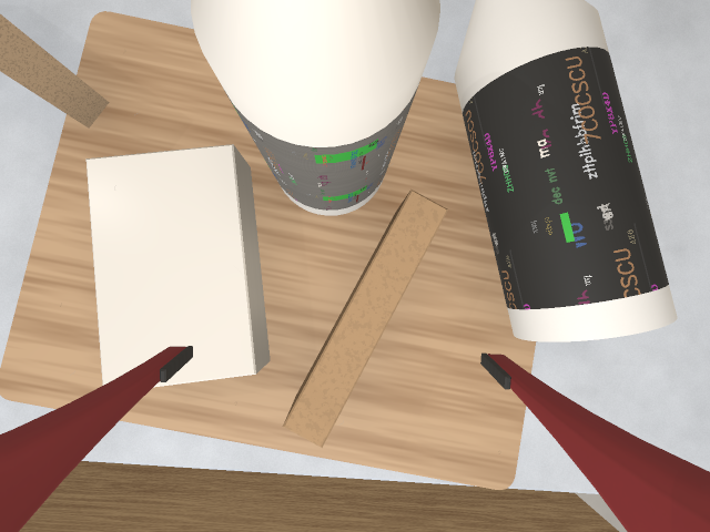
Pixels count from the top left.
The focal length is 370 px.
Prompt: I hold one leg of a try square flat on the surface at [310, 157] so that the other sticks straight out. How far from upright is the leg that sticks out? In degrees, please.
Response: 90°

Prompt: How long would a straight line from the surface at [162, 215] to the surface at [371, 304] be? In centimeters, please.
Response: 10.8 cm

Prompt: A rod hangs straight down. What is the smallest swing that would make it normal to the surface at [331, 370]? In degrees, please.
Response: 0°

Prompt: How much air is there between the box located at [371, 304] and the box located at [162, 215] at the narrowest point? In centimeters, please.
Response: 2.2 cm

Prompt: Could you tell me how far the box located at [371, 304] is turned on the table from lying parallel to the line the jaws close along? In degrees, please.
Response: 63°

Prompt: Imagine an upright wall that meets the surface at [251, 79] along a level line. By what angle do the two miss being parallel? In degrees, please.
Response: 30°

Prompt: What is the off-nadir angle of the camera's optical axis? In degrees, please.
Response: 4°

